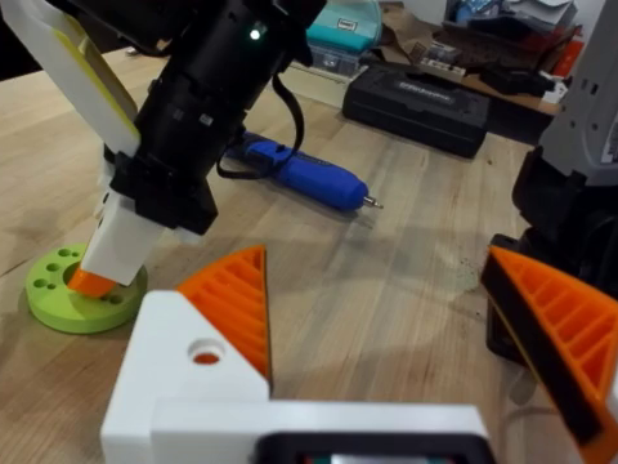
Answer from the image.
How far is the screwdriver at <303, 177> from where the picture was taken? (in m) 0.555
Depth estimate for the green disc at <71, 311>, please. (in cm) 32.5
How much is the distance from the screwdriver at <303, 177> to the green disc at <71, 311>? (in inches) 12.1
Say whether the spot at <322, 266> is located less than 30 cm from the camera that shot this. no
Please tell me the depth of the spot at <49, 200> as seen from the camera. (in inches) 17.8
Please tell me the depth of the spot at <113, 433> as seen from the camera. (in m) 0.086
